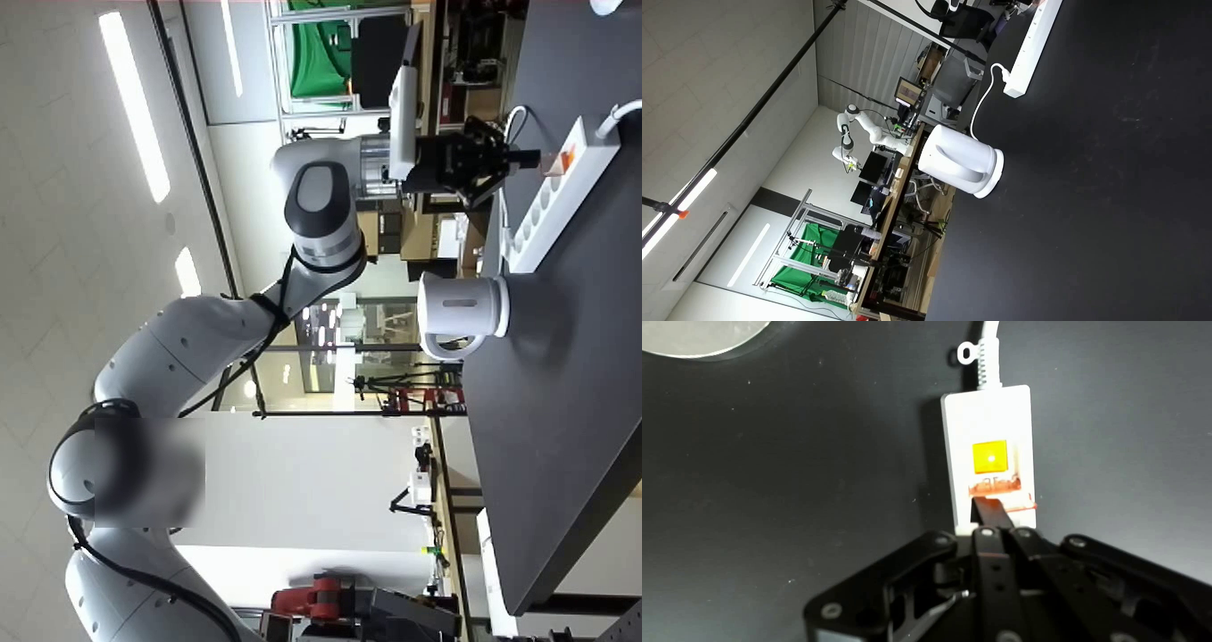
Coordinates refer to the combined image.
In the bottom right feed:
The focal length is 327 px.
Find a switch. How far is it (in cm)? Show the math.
Location: (990, 459)
Endpoints: (973, 458), (1007, 455)
Size in the image = √((1007 − 973)² + (458 − 455)²) = 34 px
Real size ≈ 2.0 cm
Distance from the camera = focal length × real size ÷ size in the image = 327 × 2.0 ÷ 34 = 19.2 cm
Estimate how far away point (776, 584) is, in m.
0.25
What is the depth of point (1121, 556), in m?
0.11
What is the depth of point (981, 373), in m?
0.20
